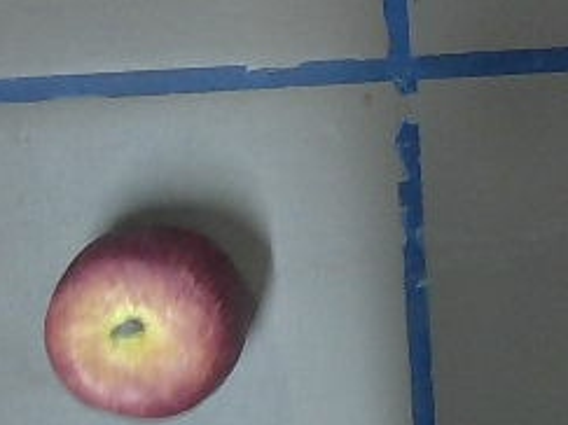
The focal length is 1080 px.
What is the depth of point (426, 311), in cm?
46.2
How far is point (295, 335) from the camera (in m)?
0.464
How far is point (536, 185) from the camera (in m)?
0.451
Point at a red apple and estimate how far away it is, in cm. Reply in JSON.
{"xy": [148, 309], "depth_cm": 40.0}
